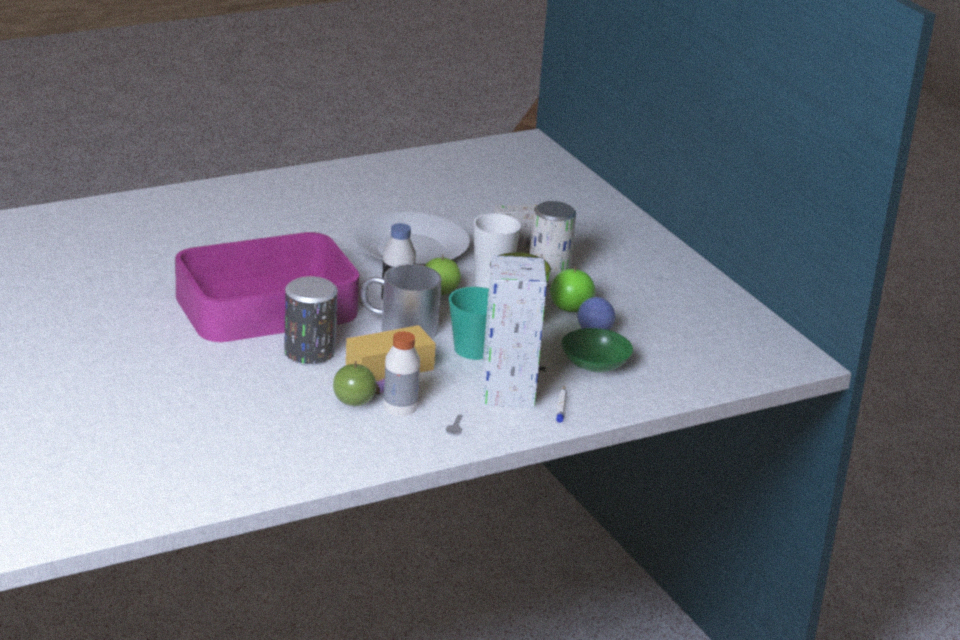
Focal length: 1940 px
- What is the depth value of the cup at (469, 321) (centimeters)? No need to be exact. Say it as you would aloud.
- two hundred seventy-nine centimetres
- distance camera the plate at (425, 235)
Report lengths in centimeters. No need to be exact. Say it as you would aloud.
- three hundred seventeen centimetres
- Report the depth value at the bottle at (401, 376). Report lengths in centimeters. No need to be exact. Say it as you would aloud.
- two hundred sixty-five centimetres
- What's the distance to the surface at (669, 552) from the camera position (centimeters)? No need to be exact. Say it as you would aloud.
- three hundred forty-four centimetres
